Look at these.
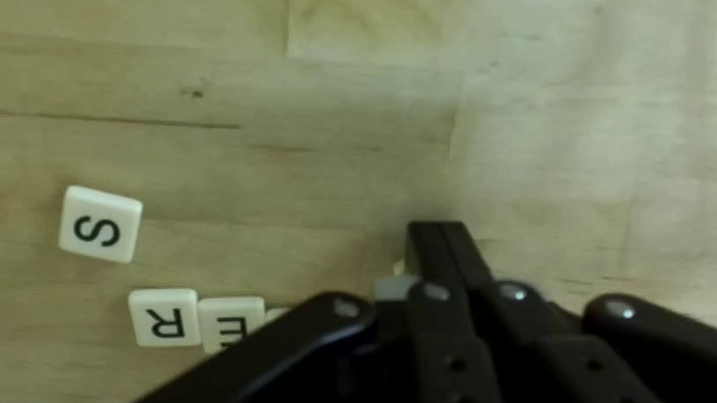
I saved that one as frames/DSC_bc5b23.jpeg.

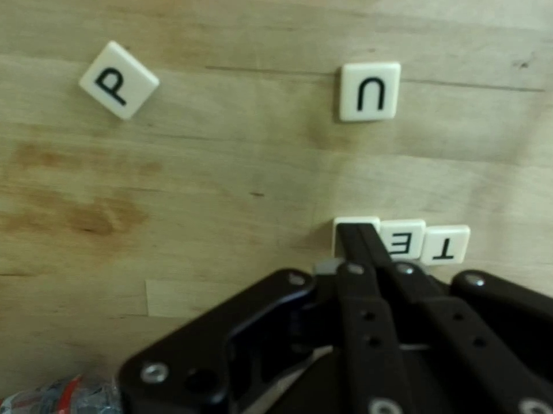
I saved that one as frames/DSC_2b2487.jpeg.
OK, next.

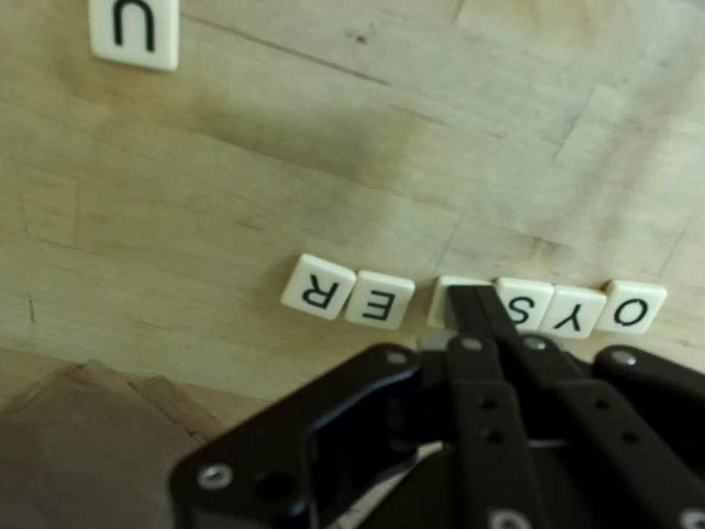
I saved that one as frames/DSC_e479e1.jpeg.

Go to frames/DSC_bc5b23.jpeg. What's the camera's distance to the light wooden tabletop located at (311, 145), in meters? About 0.158 metres.
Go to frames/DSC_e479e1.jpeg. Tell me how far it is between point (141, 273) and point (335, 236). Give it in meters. About 0.061 metres.
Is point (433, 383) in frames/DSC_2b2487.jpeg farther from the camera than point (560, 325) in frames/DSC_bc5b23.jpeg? No.
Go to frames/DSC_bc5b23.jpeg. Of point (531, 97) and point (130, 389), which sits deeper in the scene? Point (130, 389).
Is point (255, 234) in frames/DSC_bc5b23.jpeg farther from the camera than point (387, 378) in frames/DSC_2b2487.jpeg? Yes.
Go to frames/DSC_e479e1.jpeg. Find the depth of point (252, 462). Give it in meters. About 0.089 metres.
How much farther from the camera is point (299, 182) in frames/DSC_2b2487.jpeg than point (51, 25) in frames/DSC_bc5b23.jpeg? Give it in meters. 0.025 metres.
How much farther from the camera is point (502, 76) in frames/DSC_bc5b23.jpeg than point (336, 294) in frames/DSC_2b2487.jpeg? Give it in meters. 0.040 metres.
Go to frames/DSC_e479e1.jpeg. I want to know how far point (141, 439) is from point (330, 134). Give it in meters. About 0.139 metres.
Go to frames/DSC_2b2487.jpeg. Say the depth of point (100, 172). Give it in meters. About 0.158 metres.
